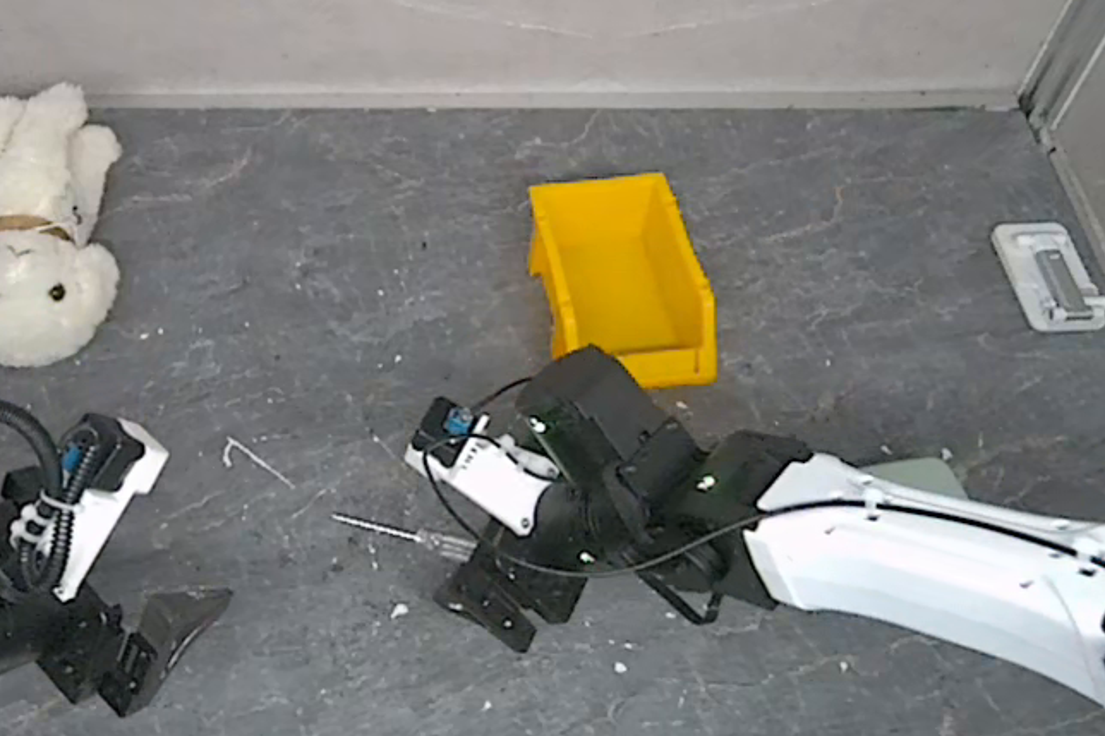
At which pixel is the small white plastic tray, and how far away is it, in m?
(1040, 261), 1.099 m
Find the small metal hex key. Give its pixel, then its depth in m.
(259, 460), 0.988 m
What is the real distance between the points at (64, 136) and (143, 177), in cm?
12.3
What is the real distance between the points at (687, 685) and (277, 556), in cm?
30.9
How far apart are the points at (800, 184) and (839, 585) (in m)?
0.644
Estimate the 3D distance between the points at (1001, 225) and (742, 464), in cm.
62.0
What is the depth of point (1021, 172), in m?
1.194
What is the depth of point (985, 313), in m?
1.086
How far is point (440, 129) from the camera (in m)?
1.217
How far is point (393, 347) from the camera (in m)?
1.055
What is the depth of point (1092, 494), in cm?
97.0
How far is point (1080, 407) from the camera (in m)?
1.024
